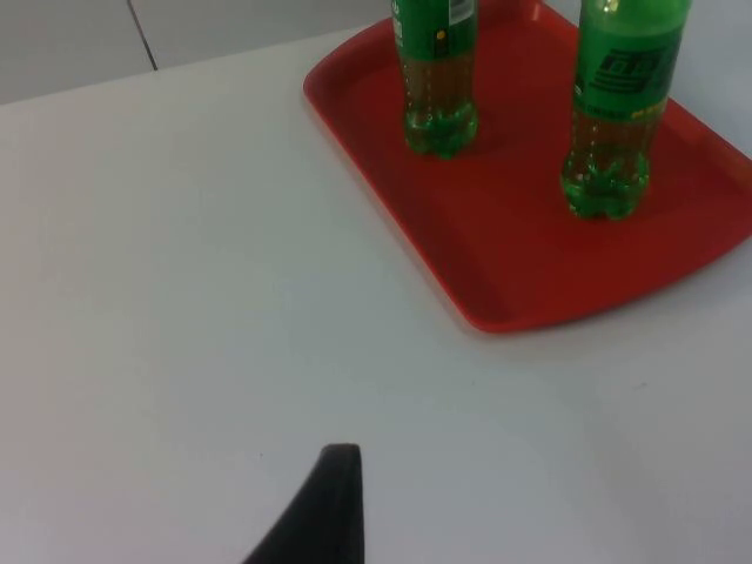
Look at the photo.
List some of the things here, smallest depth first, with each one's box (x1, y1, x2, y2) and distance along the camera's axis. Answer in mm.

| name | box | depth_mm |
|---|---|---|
| green plastic bottle | [562, 0, 691, 219] | 421 |
| green plastic bottle | [392, 0, 478, 157] | 501 |
| red tray | [304, 0, 752, 333] | 539 |

